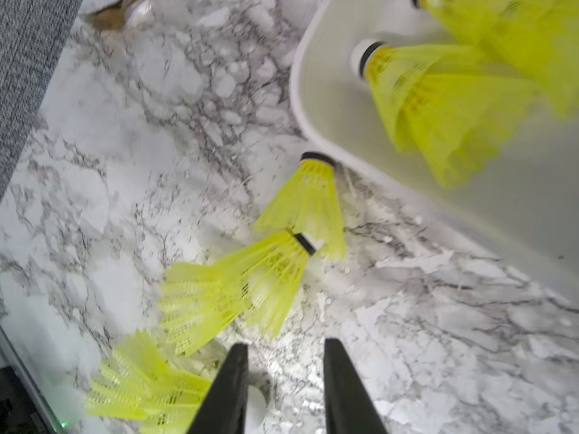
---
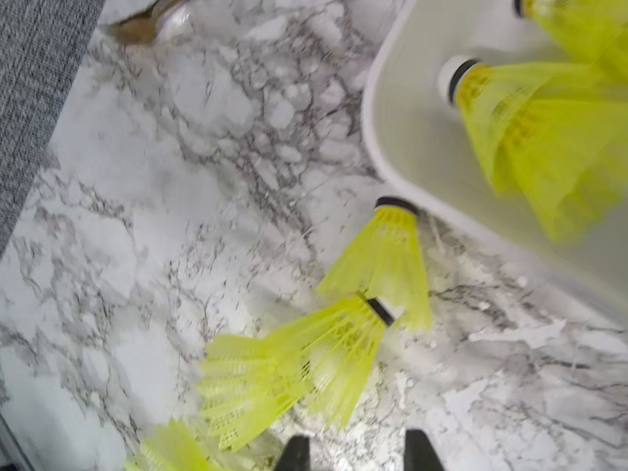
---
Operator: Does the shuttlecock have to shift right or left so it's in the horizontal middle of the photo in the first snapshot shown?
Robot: left
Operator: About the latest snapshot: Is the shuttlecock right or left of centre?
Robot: right
